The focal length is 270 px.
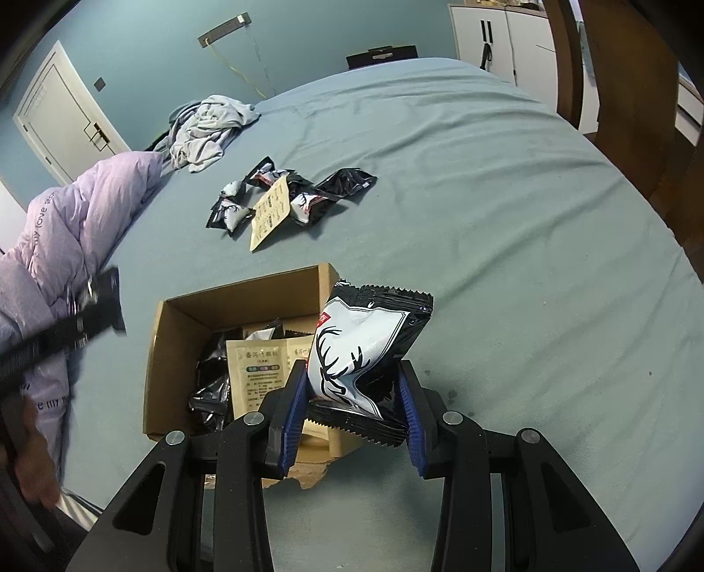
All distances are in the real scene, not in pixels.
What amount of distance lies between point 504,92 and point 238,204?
58.5 centimetres

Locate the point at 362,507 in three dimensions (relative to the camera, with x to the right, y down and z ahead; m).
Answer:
(0.008, 0.164, 0.167)

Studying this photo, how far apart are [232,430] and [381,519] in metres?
0.17

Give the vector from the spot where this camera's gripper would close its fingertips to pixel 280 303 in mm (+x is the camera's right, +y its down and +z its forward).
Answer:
(-63, -32, 104)

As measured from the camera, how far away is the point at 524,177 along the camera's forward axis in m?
0.27

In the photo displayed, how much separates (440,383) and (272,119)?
0.71 m

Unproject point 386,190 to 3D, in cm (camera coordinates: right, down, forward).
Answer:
(4.3, -13.2, 31.2)

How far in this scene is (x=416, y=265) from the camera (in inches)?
9.95

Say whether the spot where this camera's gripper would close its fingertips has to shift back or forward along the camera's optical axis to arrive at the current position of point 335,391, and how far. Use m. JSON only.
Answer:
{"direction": "back", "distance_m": 0.031}

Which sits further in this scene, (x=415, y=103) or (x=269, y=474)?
(x=415, y=103)

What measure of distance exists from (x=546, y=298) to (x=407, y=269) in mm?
137

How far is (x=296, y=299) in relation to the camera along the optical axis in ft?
0.75

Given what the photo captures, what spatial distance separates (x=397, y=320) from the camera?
0.10m

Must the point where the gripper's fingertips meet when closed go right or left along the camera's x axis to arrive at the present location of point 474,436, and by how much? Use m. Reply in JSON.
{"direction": "right", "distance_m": 0.035}

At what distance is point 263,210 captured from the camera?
342 mm

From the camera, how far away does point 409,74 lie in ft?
1.73

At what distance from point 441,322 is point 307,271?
0.384 feet

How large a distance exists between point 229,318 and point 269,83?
170.9cm

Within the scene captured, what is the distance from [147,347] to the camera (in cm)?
30.1

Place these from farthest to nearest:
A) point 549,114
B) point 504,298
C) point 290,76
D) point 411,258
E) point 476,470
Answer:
point 290,76
point 549,114
point 411,258
point 504,298
point 476,470

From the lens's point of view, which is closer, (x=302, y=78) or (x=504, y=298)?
(x=504, y=298)

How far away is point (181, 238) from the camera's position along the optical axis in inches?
15.81

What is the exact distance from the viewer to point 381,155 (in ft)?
1.15

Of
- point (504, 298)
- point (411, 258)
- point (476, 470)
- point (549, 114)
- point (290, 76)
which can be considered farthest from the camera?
point (290, 76)

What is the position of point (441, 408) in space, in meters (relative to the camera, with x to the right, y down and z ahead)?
(0.030, 0.037, 0.083)

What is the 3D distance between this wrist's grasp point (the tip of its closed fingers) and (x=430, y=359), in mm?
102

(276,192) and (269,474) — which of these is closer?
(269,474)
